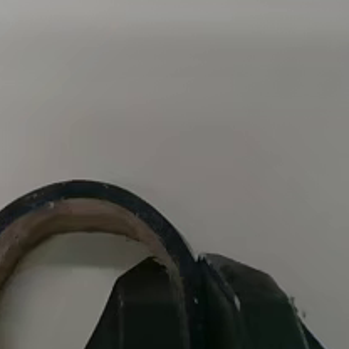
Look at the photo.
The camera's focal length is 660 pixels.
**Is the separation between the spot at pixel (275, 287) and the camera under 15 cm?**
Yep

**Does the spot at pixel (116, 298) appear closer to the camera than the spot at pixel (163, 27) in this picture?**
Yep

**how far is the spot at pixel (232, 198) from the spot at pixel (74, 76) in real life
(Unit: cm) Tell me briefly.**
Around 3.4 cm.

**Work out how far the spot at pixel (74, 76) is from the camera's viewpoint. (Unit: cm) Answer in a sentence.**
It's roughly 11.2 cm from the lens.

